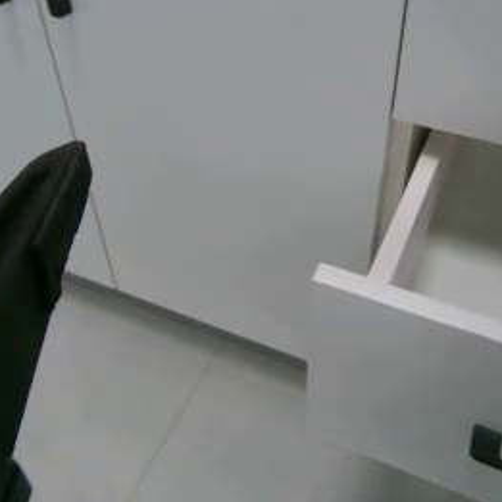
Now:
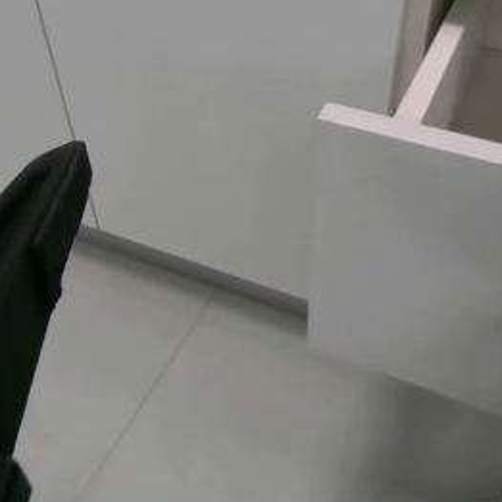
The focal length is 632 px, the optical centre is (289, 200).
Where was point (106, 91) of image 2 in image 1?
[126, 181]
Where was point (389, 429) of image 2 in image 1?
[376, 478]
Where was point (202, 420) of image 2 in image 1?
[209, 468]
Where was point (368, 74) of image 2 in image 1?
[357, 185]
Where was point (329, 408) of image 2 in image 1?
[323, 458]
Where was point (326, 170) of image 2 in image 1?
[318, 314]
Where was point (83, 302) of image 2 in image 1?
[98, 349]
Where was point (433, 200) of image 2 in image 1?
[404, 344]
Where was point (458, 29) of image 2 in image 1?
[433, 162]
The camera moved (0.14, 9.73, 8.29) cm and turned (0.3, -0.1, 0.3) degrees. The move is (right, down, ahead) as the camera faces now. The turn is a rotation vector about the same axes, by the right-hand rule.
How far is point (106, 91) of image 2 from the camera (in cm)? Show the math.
In image 1: (126, 181)
Lens distortion: small
With the camera's turn undone = (126, 181) rotated by (-0.3, 0.1, -0.3) degrees = (127, 185)
Parallax in y = 185 - 91 = 94 px
Pixels from centre = 185 - 200 = -15 px
Depth = (focal length · move down - pixels from centre · move ahead) / parallax = (632 · 9.73 - (-15) · 8.29) / 94 = (6149.36 - (-124.35)) / 94 = 6273.71 / 94 = 66.7 cm
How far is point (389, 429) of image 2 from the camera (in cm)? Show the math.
In image 1: (376, 478)
Lens distortion: small
With the camera's turn undone = (376, 478) rotated by (-0.3, 0.1, -0.3) degrees = (379, 482)
Parallax in y = 482 - 429 = 53 px
Pixels from centre = 482 - 200 = 282 px
Depth = (focal length · move down - pixels from centre · move ahead) / parallax = (632 · 9.73 - 282 · 8.29) / 53 = (6149.36 - 2337.78) / 53 = 3811.58 / 53 = 71.9 cm
